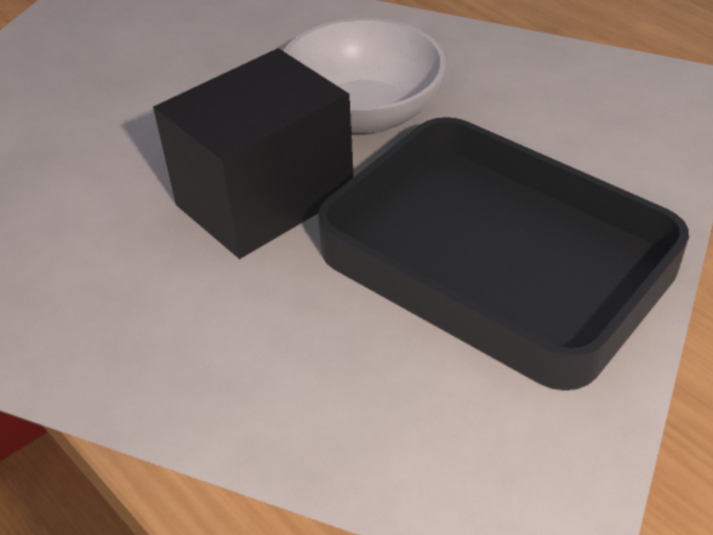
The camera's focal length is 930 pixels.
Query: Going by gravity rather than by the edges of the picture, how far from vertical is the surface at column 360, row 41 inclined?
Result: About 26°
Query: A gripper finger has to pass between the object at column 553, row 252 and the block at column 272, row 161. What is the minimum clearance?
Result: About 1 cm
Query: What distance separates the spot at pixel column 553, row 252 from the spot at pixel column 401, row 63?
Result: About 18 cm
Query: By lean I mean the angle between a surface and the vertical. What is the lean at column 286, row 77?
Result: About 90°
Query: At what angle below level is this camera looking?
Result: About 44°
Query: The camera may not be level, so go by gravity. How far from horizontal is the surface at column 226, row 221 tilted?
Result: About 90°
